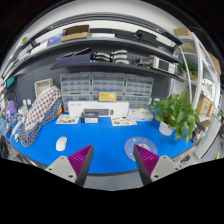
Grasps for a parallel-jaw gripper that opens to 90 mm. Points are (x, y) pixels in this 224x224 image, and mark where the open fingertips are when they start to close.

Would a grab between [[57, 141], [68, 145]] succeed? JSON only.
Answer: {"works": true}

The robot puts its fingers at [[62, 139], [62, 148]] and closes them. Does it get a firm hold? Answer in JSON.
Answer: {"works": false, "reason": "too_narrow"}

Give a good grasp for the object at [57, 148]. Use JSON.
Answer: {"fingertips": [[55, 146], [66, 148]]}

